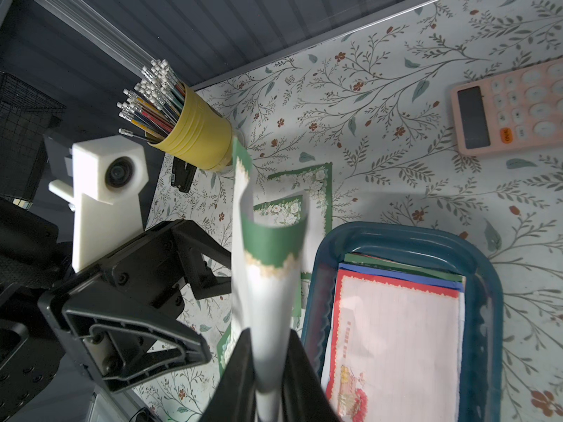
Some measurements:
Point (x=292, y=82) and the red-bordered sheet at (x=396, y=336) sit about 17.0 in from each other.
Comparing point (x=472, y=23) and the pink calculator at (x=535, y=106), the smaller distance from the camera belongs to the pink calculator at (x=535, y=106).
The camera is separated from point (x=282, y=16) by 18.2 in.
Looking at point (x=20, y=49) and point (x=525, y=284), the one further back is point (x=20, y=49).
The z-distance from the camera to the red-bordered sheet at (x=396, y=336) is 10.7 in.
